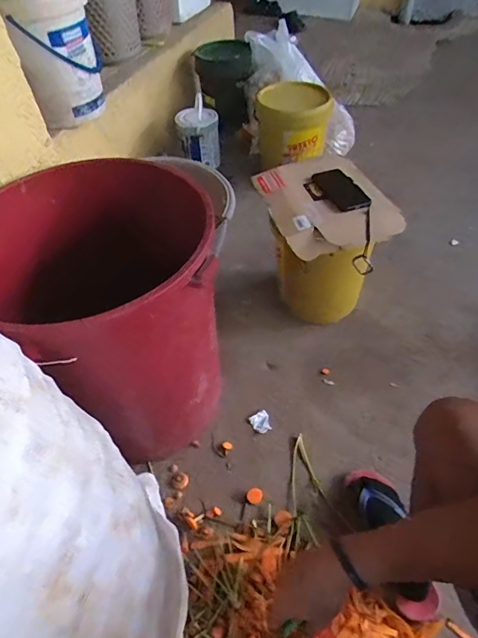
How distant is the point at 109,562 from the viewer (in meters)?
0.44

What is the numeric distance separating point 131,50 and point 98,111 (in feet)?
1.83

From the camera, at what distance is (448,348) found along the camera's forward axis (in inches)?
48.42

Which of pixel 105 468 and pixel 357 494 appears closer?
pixel 105 468

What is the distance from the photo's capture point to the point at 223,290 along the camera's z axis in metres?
1.31

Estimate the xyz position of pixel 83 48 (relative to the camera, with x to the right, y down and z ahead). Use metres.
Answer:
(-0.468, -0.815, 1.266)

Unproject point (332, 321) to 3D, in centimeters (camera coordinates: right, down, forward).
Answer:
(28.8, 0.9, 129.1)

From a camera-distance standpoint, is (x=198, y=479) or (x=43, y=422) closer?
(x=43, y=422)

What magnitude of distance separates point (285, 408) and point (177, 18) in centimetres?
206.2

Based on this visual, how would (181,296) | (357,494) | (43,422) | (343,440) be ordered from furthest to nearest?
(343,440) > (357,494) > (181,296) > (43,422)

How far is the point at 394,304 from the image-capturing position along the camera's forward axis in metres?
1.41

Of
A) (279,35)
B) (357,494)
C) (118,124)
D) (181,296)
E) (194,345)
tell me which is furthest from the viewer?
(279,35)

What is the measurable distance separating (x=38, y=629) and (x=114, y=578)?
93mm

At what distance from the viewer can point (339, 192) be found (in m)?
1.04

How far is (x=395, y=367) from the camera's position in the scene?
1.18m

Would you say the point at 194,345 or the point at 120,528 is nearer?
the point at 120,528

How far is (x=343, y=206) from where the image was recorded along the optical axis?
1.02 m

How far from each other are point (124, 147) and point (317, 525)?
155.5cm

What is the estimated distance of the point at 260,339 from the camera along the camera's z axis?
1211 mm

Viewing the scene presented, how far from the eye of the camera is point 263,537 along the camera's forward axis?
0.86 m

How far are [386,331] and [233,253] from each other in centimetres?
62.9

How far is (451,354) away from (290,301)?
1.602ft

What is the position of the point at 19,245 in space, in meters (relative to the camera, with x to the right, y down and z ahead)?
(-0.475, -0.160, 0.913)
